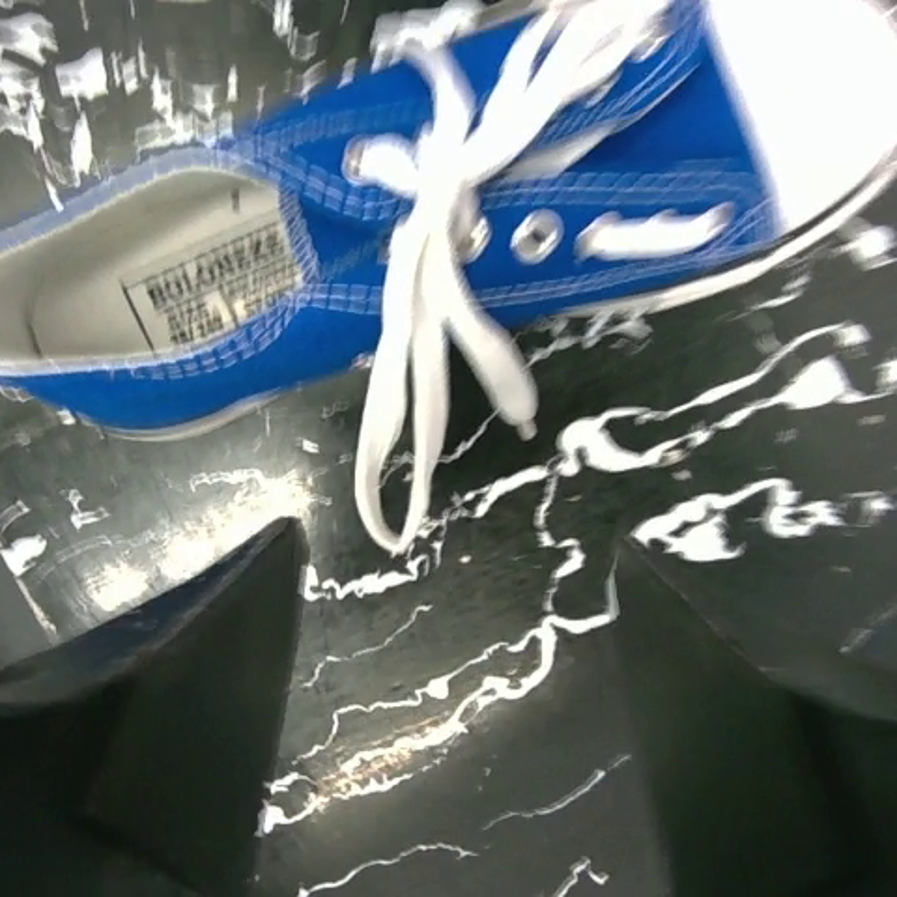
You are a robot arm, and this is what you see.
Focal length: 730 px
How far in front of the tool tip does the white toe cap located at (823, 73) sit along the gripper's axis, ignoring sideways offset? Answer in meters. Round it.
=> 0.11 m
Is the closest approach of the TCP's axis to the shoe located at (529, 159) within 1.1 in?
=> no
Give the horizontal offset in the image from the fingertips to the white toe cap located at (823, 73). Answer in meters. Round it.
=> right 0.10 m
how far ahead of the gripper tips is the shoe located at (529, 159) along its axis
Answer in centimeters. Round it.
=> 8 cm
